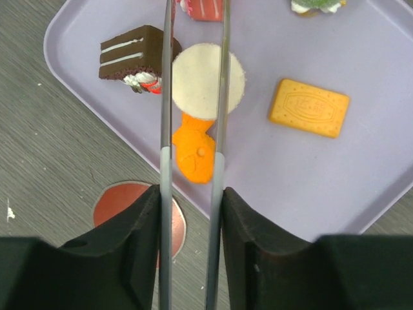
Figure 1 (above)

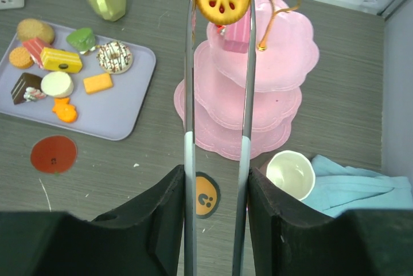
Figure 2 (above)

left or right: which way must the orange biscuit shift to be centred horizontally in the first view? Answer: Left.
